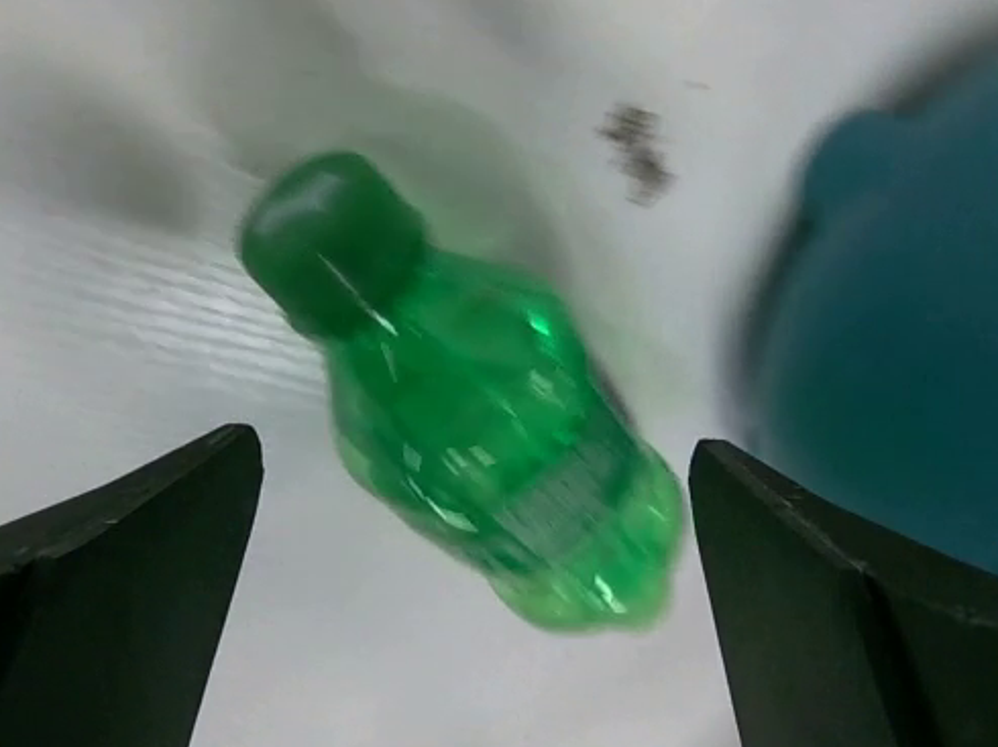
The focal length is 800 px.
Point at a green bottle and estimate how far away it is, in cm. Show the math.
Position in the image: (465, 395)
Edge pixels: (350, 473), (574, 328)
Apparent size = sqrt((574 - 350)^2 + (473 - 328)^2) = 267 px
Real size ≈ 5.5 cm
Distance from the camera = focal length * real size / apparent size = 800 * 5.5 / 267 = 16.5 cm
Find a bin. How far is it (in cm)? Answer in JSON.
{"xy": [992, 373], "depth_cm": 16.3}
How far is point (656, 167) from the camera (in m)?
0.201
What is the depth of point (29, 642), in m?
0.079
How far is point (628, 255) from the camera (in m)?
0.215
